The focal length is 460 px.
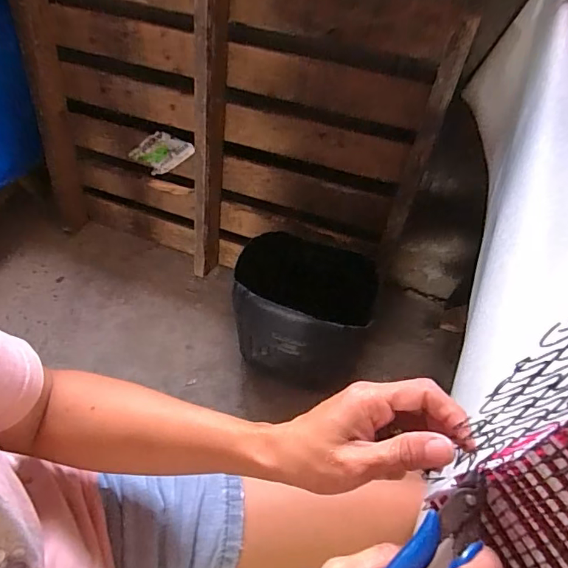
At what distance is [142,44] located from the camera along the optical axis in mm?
1070

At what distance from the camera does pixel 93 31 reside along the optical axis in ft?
3.538

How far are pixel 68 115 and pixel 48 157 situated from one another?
6.18 inches

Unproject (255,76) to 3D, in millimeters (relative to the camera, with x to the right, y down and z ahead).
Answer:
(-66, -445, 1028)

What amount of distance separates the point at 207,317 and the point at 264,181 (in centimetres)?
40.1

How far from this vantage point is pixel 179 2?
1.036 m

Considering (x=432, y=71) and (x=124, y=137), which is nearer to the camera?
(x=432, y=71)

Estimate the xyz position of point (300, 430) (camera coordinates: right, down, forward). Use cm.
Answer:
(1.0, 9.4, 28.8)

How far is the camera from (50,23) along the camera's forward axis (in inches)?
42.24

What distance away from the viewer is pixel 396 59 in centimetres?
92.8

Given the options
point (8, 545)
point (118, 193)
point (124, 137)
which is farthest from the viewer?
point (118, 193)

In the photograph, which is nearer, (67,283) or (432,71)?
(432,71)

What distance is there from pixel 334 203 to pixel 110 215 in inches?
28.04

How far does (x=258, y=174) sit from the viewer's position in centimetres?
116.2

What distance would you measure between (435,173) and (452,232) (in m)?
0.152

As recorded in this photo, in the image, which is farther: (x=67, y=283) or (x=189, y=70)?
(x=67, y=283)

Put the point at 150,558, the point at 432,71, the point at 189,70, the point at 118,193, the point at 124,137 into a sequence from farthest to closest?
the point at 118,193
the point at 124,137
the point at 189,70
the point at 432,71
the point at 150,558

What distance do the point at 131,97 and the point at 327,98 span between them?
0.502 m

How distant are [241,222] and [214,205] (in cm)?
8.6

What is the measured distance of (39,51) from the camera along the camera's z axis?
3.746 ft

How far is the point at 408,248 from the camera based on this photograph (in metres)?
1.231

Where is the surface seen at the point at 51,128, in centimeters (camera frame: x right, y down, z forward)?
(-66.0, -43.8, 128.7)

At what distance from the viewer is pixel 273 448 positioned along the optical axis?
0.291 m
